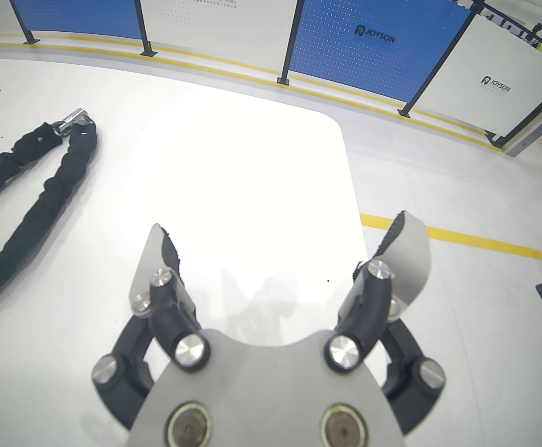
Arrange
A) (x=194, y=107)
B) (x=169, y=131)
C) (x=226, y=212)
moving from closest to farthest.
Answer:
(x=226, y=212), (x=169, y=131), (x=194, y=107)

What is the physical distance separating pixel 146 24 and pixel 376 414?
2.939m

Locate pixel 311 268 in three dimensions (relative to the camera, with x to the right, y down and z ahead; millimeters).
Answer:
(45, 62, 232)

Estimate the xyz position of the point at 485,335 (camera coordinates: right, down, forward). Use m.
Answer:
(1.131, 0.639, 0.973)

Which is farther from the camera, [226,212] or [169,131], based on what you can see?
[169,131]

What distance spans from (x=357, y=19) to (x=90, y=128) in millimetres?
2331

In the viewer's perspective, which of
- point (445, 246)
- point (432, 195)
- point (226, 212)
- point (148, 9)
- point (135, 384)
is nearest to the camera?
point (135, 384)

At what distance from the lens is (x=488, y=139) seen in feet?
7.426

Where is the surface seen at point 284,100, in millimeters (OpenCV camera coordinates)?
(122, -1084, 1924)

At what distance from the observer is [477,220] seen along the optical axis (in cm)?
145.7

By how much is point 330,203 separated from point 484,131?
3361 millimetres

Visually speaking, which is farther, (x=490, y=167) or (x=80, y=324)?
(x=490, y=167)

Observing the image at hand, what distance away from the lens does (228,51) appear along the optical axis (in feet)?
6.597

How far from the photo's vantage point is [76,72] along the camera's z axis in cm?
36.0

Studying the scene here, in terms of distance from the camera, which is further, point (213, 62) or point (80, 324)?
point (213, 62)

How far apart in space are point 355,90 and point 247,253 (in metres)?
2.572

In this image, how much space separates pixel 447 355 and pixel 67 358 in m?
1.364

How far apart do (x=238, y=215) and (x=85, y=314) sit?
0.574ft

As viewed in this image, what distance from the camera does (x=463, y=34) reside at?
1560 mm

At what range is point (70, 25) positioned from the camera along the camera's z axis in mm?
1860

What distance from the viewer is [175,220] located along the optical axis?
235mm

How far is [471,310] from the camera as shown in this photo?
104.0cm

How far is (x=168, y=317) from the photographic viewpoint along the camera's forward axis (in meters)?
0.067
